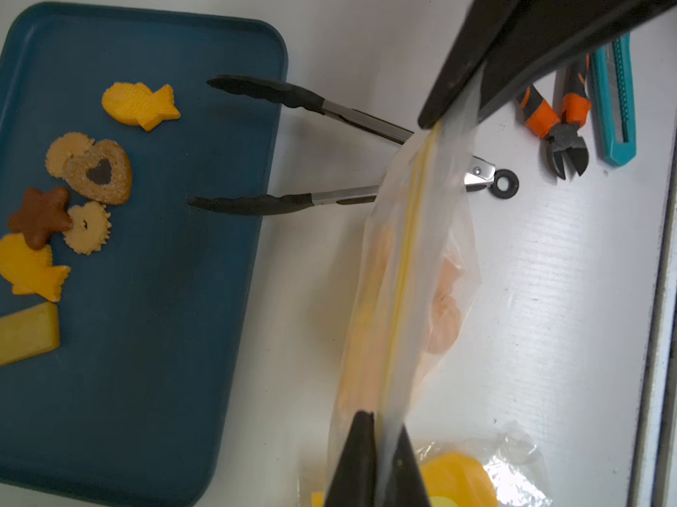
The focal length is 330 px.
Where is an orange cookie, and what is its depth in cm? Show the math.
Location: (99, 174)
Opposite edges: (86, 152), (118, 204)
Apparent size = sqrt((118 - 86)^2 + (204 - 152)^2) = 61 px
Real size ≈ 4.8 cm
Distance from the camera = focal length * real size / apparent size = 330 * 4.8 / 61 = 26.0 cm
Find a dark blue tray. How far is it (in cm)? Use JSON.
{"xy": [95, 422], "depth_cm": 25.8}
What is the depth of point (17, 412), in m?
0.26
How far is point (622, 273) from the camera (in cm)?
25.3
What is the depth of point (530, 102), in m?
0.26
